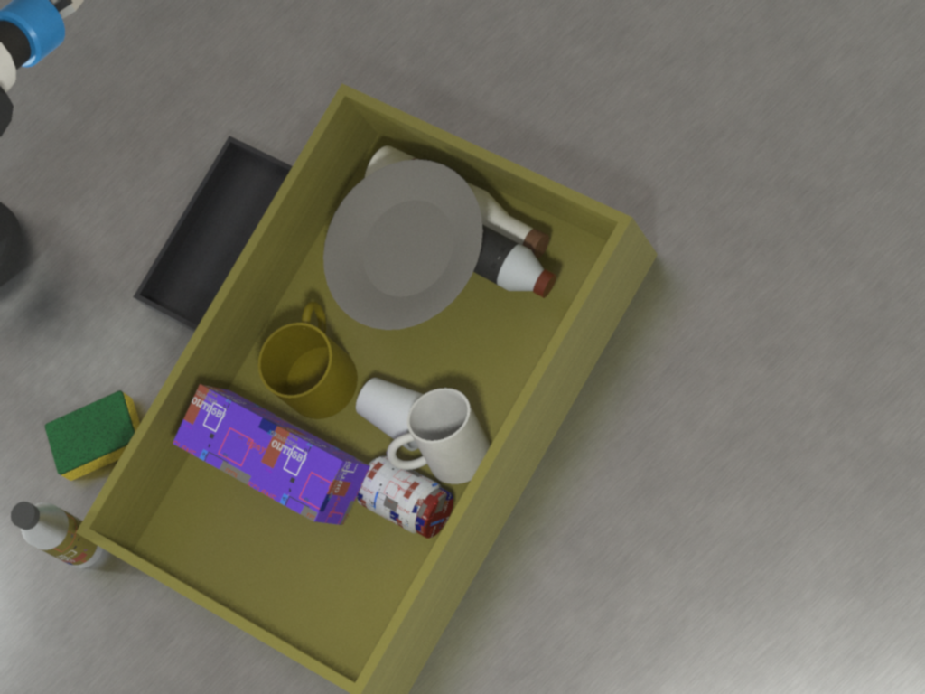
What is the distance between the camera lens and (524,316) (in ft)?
9.464

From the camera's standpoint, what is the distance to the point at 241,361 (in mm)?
2971

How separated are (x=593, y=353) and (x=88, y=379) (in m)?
0.635

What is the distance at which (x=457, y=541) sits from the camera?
8.940 ft

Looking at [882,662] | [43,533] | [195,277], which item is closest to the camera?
[882,662]

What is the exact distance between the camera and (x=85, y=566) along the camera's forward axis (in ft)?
9.693

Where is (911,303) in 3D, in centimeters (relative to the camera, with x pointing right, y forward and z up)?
(49.2, 275.3, 4.8)

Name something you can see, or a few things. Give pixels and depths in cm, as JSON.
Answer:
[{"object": "cup", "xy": [387, 407], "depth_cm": 283.4}, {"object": "mug", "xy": [308, 368], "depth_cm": 294.3}]

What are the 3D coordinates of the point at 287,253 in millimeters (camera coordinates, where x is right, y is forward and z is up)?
(-205, 2954, 110)

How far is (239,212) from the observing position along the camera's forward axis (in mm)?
3040

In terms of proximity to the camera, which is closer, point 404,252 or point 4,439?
point 404,252

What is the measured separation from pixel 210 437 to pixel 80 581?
0.913ft

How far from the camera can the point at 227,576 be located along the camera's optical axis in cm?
289.7

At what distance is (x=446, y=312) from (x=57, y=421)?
0.488 m

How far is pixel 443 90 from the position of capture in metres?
3.011

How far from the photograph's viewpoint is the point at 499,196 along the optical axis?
2941 millimetres

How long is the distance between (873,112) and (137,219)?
35.57 inches

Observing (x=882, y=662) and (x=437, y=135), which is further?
(x=437, y=135)
